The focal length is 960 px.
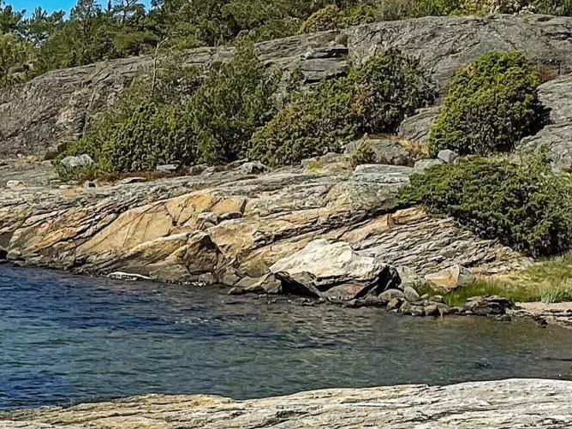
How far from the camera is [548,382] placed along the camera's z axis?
13.7m

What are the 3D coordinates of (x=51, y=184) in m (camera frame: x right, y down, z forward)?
(-12.30, -1.56, 52.73)

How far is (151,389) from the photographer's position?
18.2m

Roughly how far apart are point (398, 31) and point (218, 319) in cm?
3849

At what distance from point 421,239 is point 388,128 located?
19815 millimetres

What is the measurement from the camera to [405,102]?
5414cm

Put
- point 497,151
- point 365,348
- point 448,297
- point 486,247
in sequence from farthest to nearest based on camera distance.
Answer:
point 497,151 → point 486,247 → point 448,297 → point 365,348

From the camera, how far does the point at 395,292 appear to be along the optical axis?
29.9 metres

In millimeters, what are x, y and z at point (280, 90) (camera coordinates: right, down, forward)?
(-266, -7680, 59909)

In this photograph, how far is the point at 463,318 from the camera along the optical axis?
26.4 meters

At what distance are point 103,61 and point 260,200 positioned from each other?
4275 cm

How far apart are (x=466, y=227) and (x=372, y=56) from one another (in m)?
24.3

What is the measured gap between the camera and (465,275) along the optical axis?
102 feet

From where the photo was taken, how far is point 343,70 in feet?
198

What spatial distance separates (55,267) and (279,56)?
1128 inches

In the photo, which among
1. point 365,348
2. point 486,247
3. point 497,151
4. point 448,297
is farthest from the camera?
point 497,151

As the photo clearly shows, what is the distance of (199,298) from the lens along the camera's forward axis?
3171 cm

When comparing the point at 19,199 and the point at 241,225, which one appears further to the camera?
the point at 19,199

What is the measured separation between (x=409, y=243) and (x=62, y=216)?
17551 mm

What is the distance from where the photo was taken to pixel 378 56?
55449mm

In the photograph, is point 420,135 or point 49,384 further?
point 420,135

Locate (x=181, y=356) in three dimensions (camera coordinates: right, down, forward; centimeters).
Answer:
(-227, 315, 2149)

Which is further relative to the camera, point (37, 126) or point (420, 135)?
point (37, 126)
